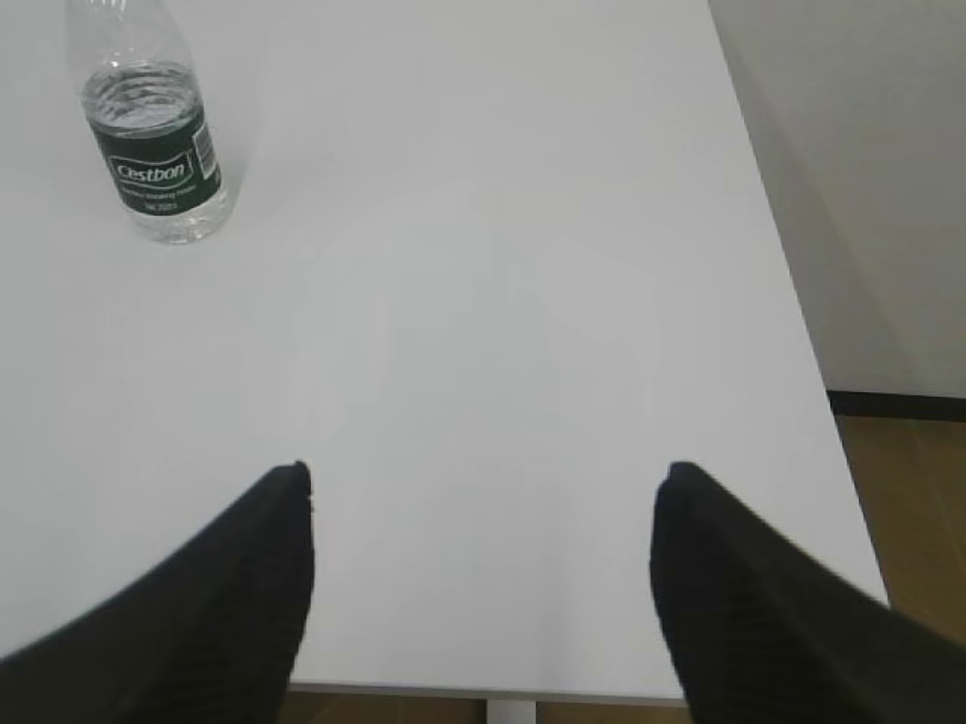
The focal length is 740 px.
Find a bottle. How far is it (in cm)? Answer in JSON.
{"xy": [129, 59], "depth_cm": 36.8}
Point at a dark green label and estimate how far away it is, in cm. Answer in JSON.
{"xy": [166, 174], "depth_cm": 40.0}
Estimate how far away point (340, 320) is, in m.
0.421
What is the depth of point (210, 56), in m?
0.563
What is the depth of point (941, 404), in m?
1.267
